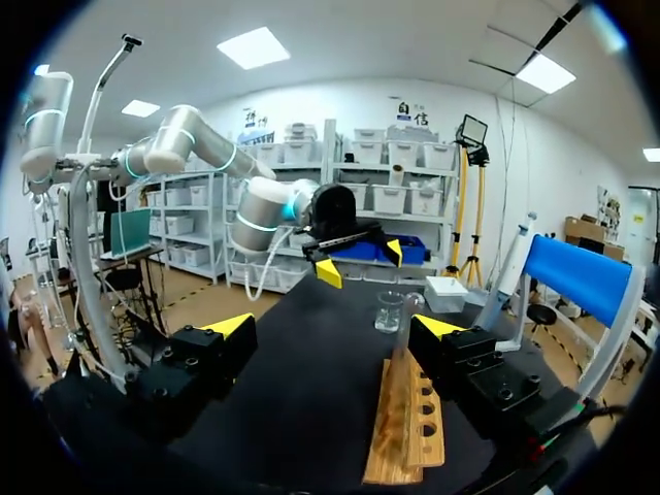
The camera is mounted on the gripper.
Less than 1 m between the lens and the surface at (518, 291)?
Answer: No
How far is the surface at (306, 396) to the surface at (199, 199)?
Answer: 2.66 m
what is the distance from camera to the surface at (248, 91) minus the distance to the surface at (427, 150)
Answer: 0.75 m
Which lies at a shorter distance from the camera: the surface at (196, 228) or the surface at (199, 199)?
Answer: The surface at (199, 199)
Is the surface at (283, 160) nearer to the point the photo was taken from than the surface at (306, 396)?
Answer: No
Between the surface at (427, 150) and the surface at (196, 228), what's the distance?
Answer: 3.32 m
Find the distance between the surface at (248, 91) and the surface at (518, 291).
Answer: 4.33 m
